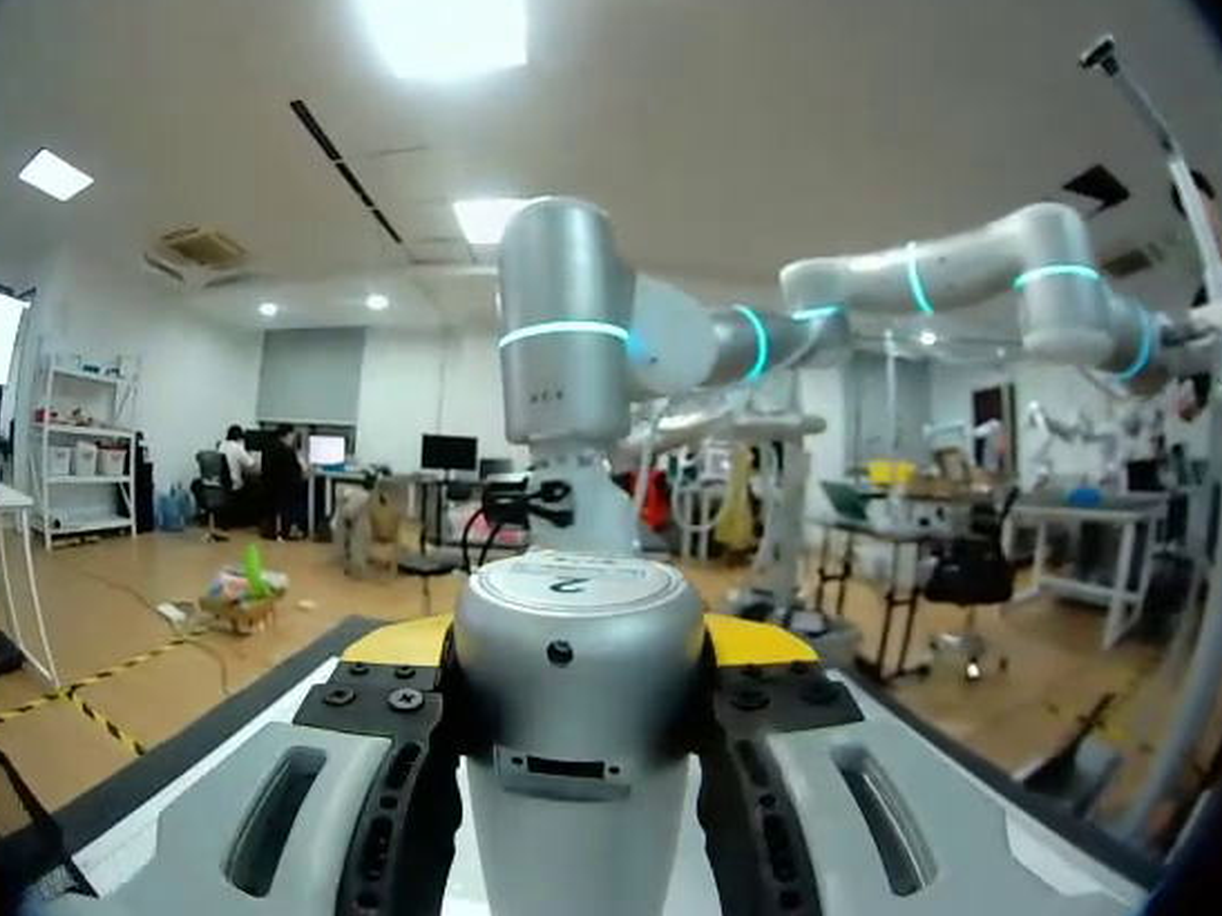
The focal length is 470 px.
### Width of the metal cylinder @ [564, 278] please. Report lengths in inches. Round it.
~4 inches

### Along the viewing direction, how far away is the metal cylinder @ [564, 278]? Report lengths in inches. Round it.
~13 inches

